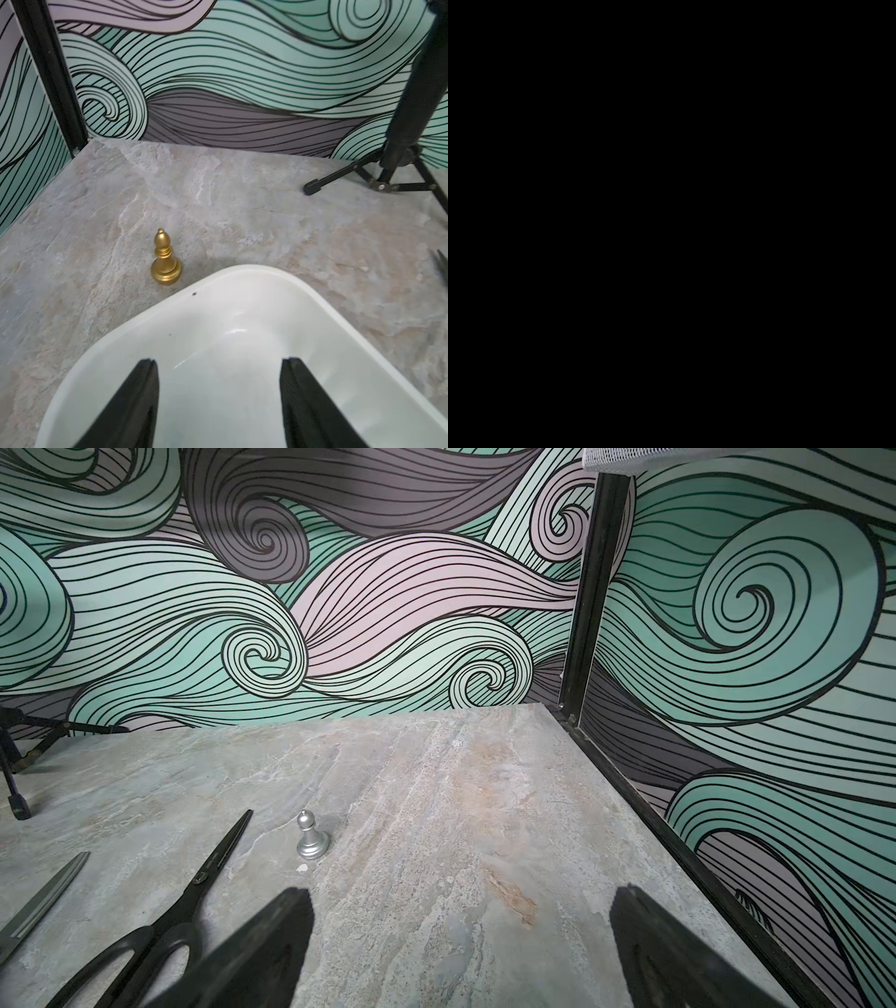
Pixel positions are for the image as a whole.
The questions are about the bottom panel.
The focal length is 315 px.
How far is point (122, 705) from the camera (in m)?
0.456
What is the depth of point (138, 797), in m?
0.332
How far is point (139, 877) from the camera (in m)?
0.255
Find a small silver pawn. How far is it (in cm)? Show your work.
Pixel: (311, 839)
Opposite edges: (312, 812), (313, 859)
Apparent size = sqrt((313 - 312)^2 + (859 - 812)^2) = 47 px
Physical size ≈ 4.0 cm
Depth = focal length * physical size / apparent size = 315 * 4.0 / 47 = 26.8 cm
